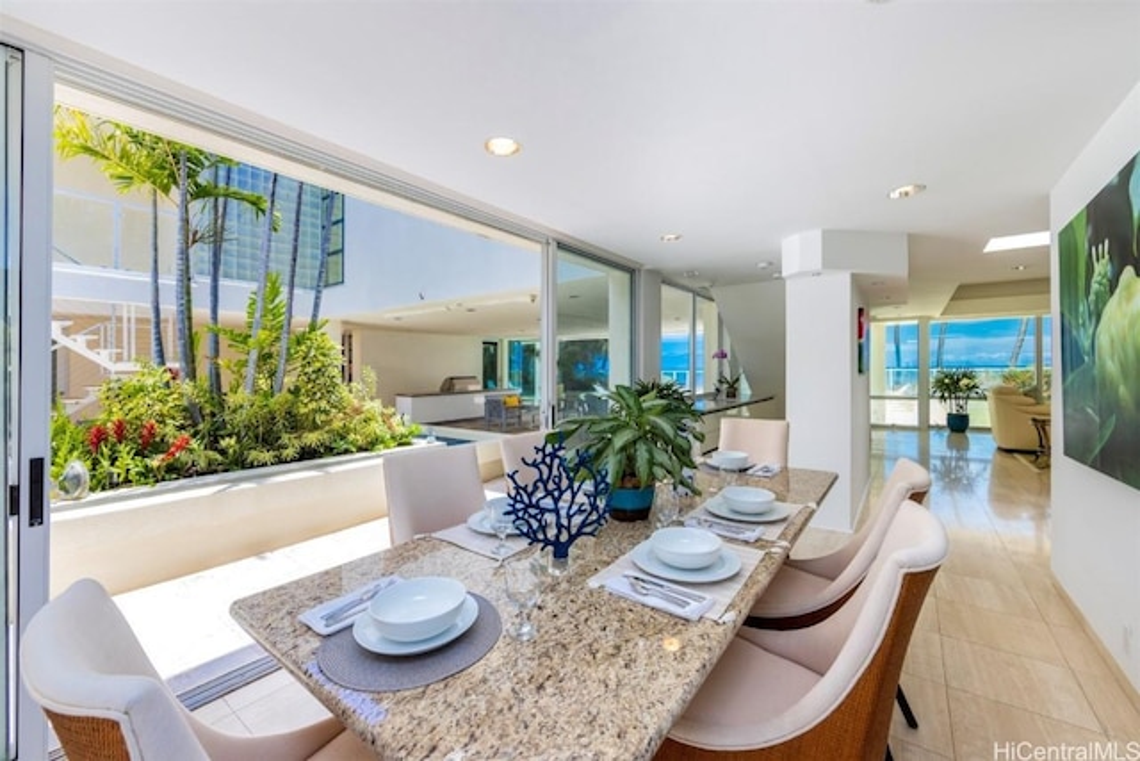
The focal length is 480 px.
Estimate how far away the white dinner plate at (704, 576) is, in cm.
135.1
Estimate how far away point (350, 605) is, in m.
1.156
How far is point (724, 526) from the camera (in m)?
1.737
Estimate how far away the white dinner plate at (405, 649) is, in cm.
101.0
